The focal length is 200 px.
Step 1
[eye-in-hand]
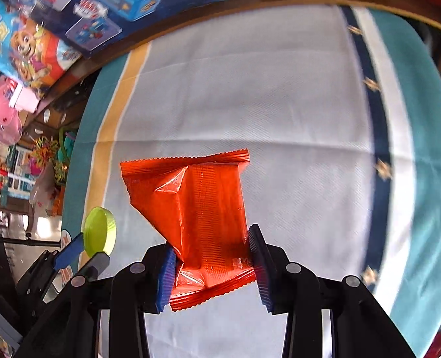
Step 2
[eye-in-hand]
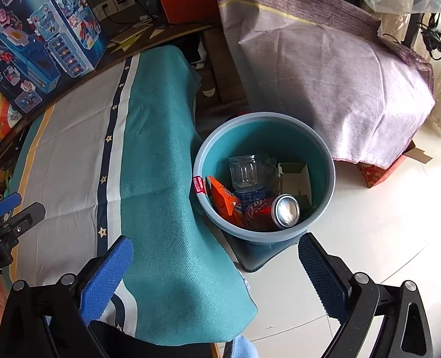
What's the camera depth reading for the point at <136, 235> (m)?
0.251
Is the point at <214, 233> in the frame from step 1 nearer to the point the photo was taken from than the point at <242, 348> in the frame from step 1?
Yes.
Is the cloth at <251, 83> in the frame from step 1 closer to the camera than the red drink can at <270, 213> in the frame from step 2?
Yes.
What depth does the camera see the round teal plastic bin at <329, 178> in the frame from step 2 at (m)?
0.292
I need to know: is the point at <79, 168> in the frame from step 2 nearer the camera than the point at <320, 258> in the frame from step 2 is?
No.
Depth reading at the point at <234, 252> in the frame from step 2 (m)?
0.596
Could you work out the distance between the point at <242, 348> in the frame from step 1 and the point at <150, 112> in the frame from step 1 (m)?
0.303
